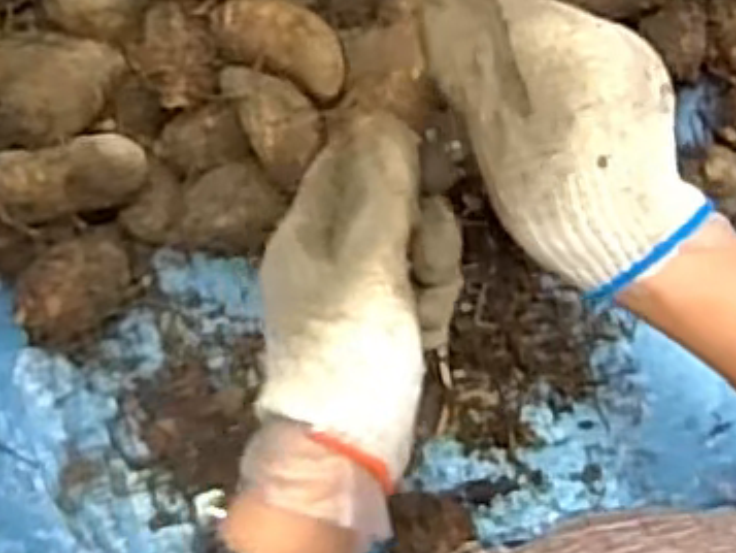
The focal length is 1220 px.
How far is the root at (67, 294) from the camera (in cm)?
63.8
